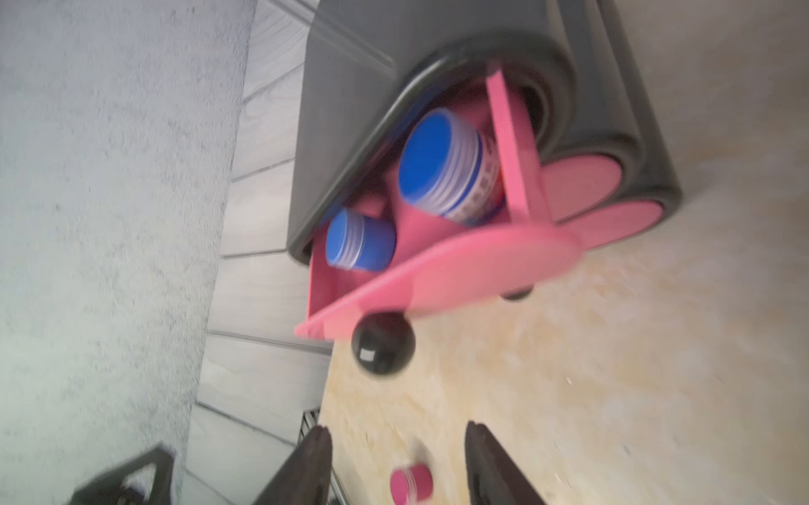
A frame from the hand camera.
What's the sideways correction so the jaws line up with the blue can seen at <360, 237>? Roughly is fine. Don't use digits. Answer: left: two centimetres
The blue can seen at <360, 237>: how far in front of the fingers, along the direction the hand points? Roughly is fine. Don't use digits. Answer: seven centimetres
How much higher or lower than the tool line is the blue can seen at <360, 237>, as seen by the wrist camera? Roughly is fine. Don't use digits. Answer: up: four centimetres
